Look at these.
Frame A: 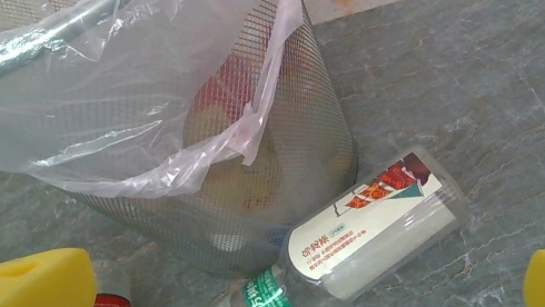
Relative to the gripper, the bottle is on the right.
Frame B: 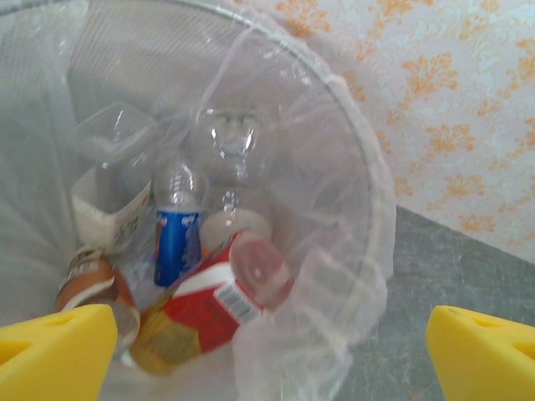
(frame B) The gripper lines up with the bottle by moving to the left.
